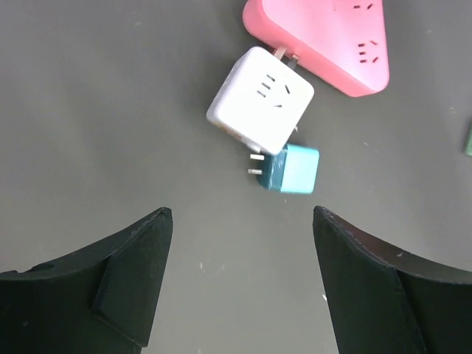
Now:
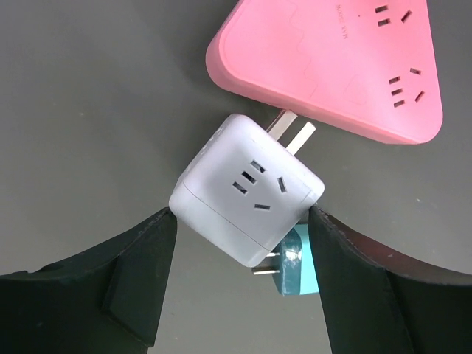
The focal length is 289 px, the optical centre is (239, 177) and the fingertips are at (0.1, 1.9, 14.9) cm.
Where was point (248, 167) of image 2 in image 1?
[265, 79]
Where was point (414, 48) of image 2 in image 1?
[373, 27]
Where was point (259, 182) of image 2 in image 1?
[273, 88]
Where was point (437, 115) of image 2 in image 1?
[385, 75]
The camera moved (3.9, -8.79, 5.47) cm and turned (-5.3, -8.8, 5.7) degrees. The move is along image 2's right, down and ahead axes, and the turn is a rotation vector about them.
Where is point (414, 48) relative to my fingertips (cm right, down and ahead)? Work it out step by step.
In image 1: (373, 27)
Lens distortion: small
Without the rotation = (373, 27) rotated by (5.3, 8.8, -5.7) degrees = (422, -42)
Disparity in y = -42 - 48 = -90 px
Pixels from centre = -42 - 177 = -219 px
Depth = (focal length · move down - pixels from centre · move ahead) / disparity = (289 · (-8.79) - (-219) · 5.47) / (-90) = (-2540.31 - (-1197.93)) / (-90) = -1342.38 / (-90) = 14.9 cm
Right of the camera ≈ 9.2 cm
Down from the camera ≈ -6.8 cm
Offset = (right, down, depth) - fingertips = (9.2, -6.8, 14.9) - (0.1, 1.9, 14.9) = (9.1, -8.7, 0.0) cm
Would closing now pinch that exact spot? no
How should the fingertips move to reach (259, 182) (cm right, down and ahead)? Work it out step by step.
In image 1: (273, 88)
Lens distortion: small
Without the rotation = (273, 88) rotated by (5.3, 8.8, -5.7) degrees = (310, 49)
Disparity in y = 49 - 182 = -133 px
Pixels from centre = 49 - 177 = -128 px
Depth = (focal length · move down - pixels from centre · move ahead) / disparity = (289 · (-8.79) - (-128) · 5.47) / (-133) = (-2540.31 - (-700.16)) / (-133) = -1840.15 / (-133) = 13.8 cm
Right of the camera = (x - centre x) · depth / focal length = (259 - 239) · 13.8 / 289 = 1.0 cm
Down from the camera = (y - centre y) · depth / focal length = (182 - 177) · 13.8 / 289 = 0.2 cm
Offset = (right, down, depth) - fingertips = (1.0, 0.2, 13.8) - (0.1, 1.9, 14.9) = (0.9, -1.7, -1.1) cm
Would closing now pinch that exact spot? no
